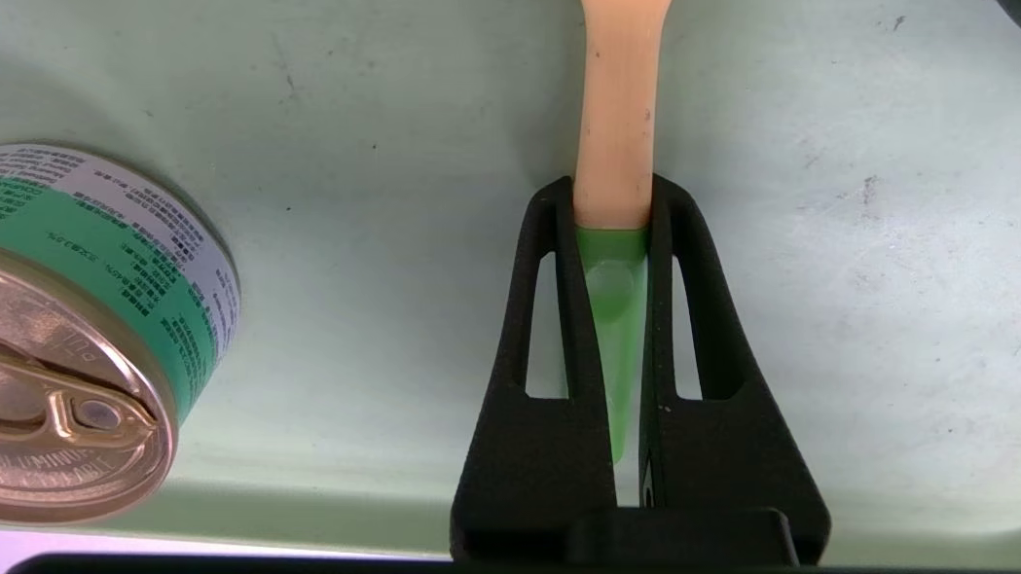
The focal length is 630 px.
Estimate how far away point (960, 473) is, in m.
0.165
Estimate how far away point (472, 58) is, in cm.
10.4
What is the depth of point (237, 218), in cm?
12.1
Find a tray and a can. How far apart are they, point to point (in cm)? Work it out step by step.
Tray: at (294, 35), depth ~ 10.2 cm
Can: at (82, 288), depth ~ 9.1 cm
Offset in the image plane ~ 4.8 cm
Depth offset = 10.2 - 9.1 = 1.1 cm
Straight-line distance = sqrt(offset in the image plane**2 + depth offset**2) = sqrt(4.8**2 + 1.1**2) = 4.9 cm
